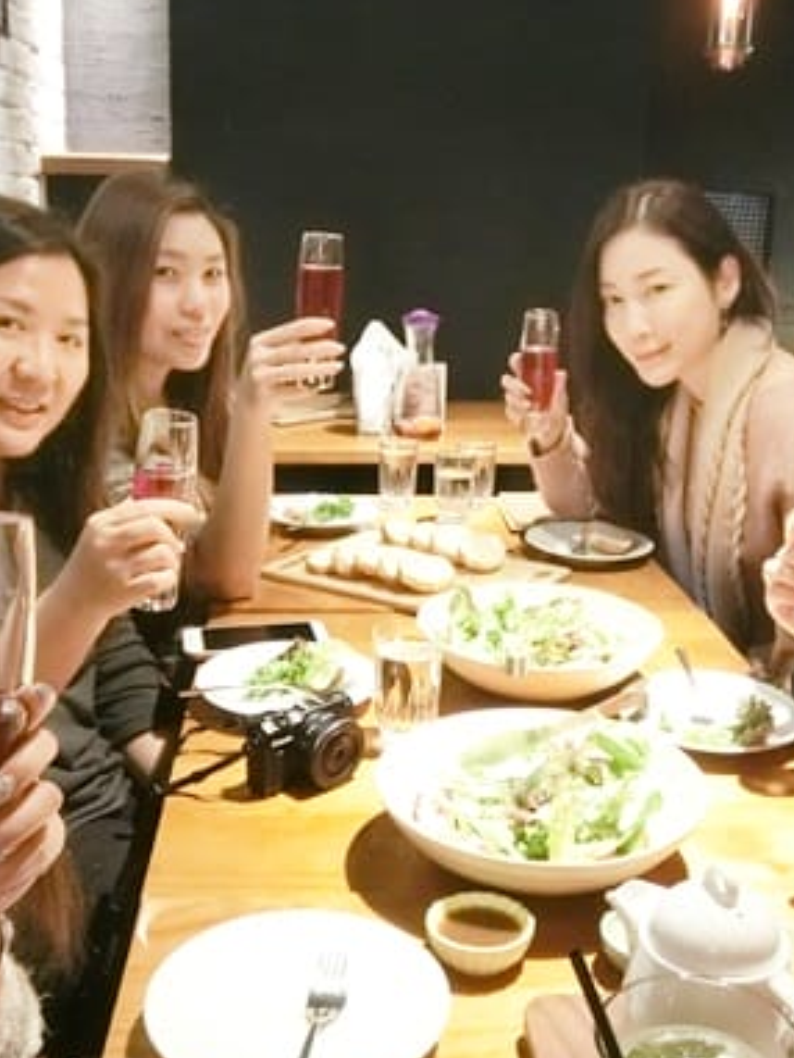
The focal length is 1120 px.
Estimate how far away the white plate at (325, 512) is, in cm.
190.3
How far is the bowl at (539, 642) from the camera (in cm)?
128.2
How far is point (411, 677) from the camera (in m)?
1.123
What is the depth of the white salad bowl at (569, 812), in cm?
95.1
